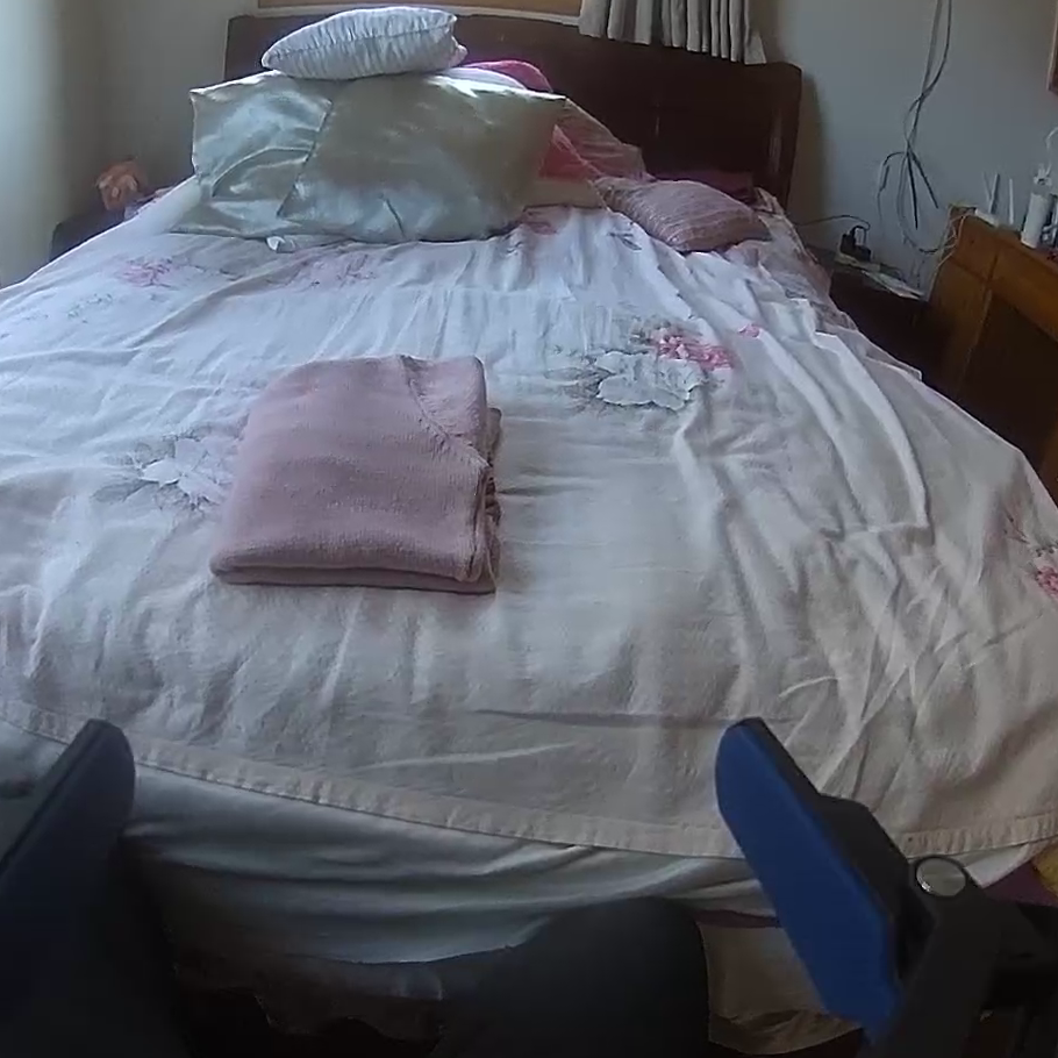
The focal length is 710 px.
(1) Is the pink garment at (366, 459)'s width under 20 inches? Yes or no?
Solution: yes
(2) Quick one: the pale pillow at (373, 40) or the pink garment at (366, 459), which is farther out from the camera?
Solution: the pale pillow
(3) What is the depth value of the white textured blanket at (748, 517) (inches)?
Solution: 23.6 inches
